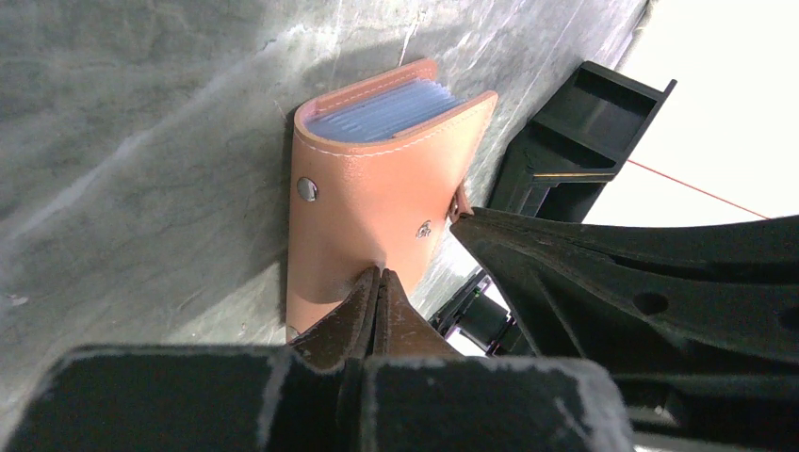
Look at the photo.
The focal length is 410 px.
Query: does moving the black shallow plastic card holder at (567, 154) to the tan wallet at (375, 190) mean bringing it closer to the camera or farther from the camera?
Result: closer
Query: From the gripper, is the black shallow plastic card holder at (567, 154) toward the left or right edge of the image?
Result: right
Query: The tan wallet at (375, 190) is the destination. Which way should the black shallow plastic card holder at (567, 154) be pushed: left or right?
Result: left
